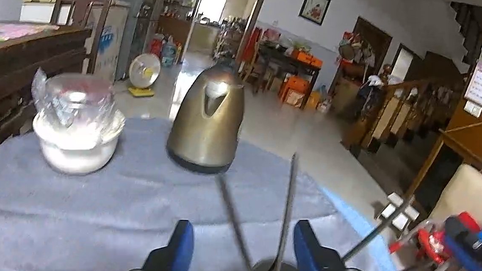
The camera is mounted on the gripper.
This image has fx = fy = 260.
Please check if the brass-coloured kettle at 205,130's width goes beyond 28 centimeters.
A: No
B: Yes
A
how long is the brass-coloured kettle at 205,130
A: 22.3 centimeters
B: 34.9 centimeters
A
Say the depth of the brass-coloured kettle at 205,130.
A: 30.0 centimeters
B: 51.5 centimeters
B
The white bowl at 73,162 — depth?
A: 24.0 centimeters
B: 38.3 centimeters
B
